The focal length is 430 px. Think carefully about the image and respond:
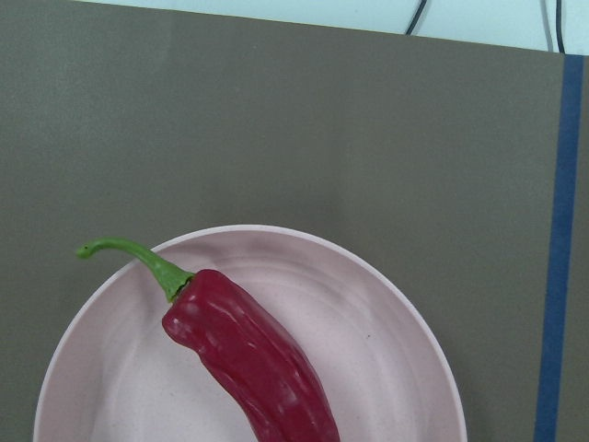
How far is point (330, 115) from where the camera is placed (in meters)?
0.244

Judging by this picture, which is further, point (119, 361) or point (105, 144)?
point (105, 144)

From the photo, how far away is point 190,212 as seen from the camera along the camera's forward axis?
0.242m

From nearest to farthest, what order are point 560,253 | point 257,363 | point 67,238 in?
point 257,363
point 560,253
point 67,238

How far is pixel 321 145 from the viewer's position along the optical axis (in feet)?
0.793

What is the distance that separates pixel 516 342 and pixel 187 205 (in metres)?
0.190

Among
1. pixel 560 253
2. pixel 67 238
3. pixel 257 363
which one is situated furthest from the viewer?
pixel 67 238

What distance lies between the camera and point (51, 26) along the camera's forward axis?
26.8cm

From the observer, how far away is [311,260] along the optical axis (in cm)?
21.6

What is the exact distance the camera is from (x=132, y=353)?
225 millimetres

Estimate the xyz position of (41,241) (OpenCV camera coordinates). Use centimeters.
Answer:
(-14.7, 1.1, 24.7)

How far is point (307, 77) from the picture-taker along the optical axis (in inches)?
9.77

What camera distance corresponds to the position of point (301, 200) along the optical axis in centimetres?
23.8

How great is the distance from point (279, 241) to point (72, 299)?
0.126 metres

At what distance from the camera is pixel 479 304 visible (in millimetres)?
223

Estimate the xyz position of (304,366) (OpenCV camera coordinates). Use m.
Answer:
(0.004, 0.065, 0.192)

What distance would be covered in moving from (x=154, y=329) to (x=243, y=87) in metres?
0.145

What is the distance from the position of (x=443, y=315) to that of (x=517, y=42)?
0.824 feet

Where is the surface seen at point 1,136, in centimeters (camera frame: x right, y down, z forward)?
(-17.9, -5.2, 25.9)

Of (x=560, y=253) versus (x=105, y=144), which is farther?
(x=105, y=144)

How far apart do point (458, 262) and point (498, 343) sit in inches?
1.76

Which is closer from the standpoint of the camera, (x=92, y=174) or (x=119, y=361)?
(x=119, y=361)

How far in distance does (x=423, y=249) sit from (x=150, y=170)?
0.526 feet
